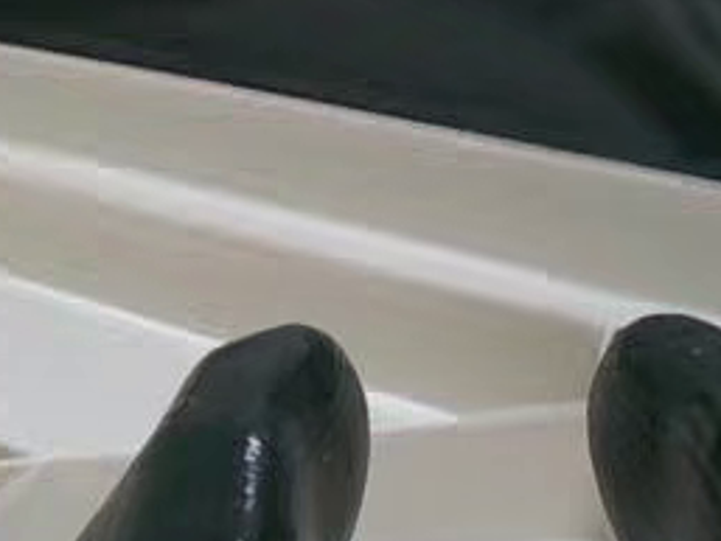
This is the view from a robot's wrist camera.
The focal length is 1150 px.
- Estimate the camera's range to the spot at pixel (340, 141). [centimeters] Use a full sentence.
- The distance from the camera to the spot at pixel (340, 141) is 25.7cm.
- Is the spot at pixel (267, 189) out past 18cm from the camera? Write 1 for yes and 0 for no.
- 1
- Give me the range from the camera to the spot at pixel (357, 477). [centimeters] Tell me briefly.
- The spot at pixel (357, 477) is at a depth of 9.6cm.
- what depth is the spot at pixel (582, 71) at
[centimeters] Use a full sentence.
- The distance between the lens and the spot at pixel (582, 71) is 34.6cm.
- Of the two, the spot at pixel (183, 486) and the spot at pixel (79, 149), which one is farther back? Use a full sentence.
- Ranking the spot at pixel (183, 486) and the spot at pixel (79, 149) by depth, the farther comes out as the spot at pixel (79, 149).
- dist the spot at pixel (340, 141) to the spot at pixel (267, 189) in centimeters? Use a full sentence.
- Between the spot at pixel (340, 141) and the spot at pixel (267, 189), the distance is 2.3cm.
- For this image, determine the depth of the spot at pixel (304, 242). [centimeters] Use a full sentence.
- The spot at pixel (304, 242) lies at roughly 25.0cm from the camera.
